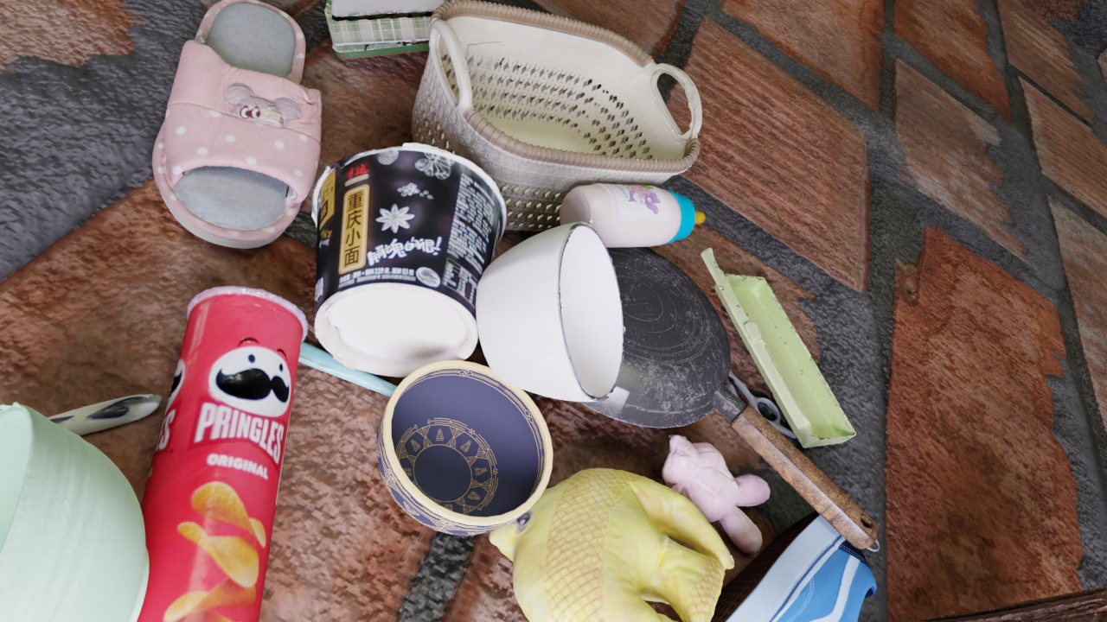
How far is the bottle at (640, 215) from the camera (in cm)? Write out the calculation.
Opposite edges: (559, 213), (704, 219)
Real size ≈ 12.1 cm
Size in the image = √((704 - 559)² + (219 - 213)²) = 145 px
Focal length ≈ 790 px
Depth = focal length · real size / size in the image = 790 · 12.1 / 145 = 65.9 cm
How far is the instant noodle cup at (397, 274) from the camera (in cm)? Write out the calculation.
Opposite edges: (407, 142), (407, 374)
Real size ≈ 15.7 cm
Size in the image = 374 - 142 = 232 px
Depth = focal length · real size / size in the image = 790 · 15.7 / 232 = 53.5 cm
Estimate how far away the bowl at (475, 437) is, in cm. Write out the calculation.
Opposite edges: (377, 448), (552, 448)
Real size ≈ 11.4 cm
Size in the image = 552 - 377 = 175 px
Depth = focal length · real size / size in the image = 790 · 11.4 / 175 = 51.5 cm
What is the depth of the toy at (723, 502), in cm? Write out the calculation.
Opposite edges: (667, 455), (762, 539)
Real size ≈ 9.8 cm
Size in the image = √((762 - 667)² + (539 - 455)²) = 127 px
Depth = focal length · real size / size in the image = 790 · 9.8 / 127 = 61.0 cm
